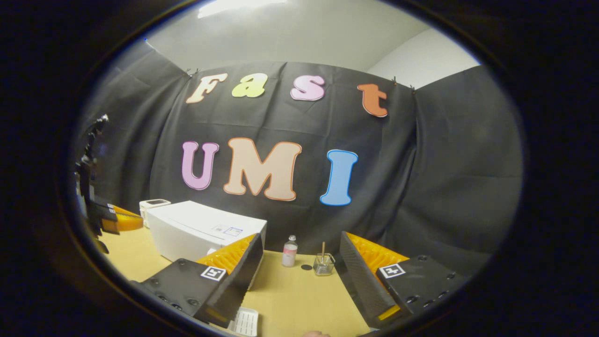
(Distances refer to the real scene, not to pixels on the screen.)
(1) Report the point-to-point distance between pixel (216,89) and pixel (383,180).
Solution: Pixel (216,89) and pixel (383,180) sit about 120.2 centimetres from each other.
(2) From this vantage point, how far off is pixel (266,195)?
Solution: From the lens, pixel (266,195) is about 71.3 centimetres away.
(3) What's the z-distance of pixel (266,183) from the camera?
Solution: Pixel (266,183) lies at roughly 71.8 centimetres from the camera.
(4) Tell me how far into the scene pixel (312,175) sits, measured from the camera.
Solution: Pixel (312,175) lies at roughly 72.3 centimetres from the camera.
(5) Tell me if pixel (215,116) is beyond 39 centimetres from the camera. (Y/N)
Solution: Y
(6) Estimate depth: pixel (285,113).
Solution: The range from the camera to pixel (285,113) is 74.2 centimetres.
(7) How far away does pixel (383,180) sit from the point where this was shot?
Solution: Relative to the camera, pixel (383,180) sits at a depth of 70.9 centimetres.
